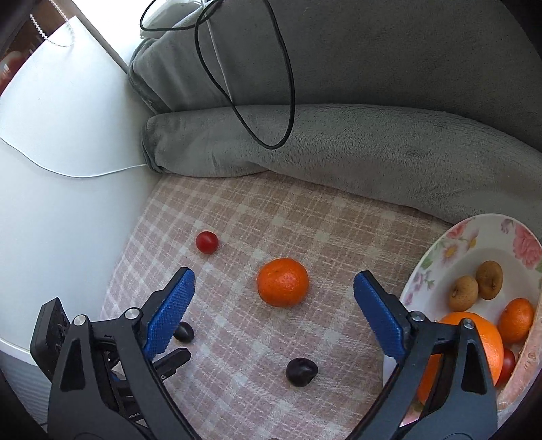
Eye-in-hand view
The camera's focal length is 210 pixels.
The physical width of the red cherry tomato comes out to 27 mm.
From the viewpoint of this photo, the red cherry tomato is 214 mm away.
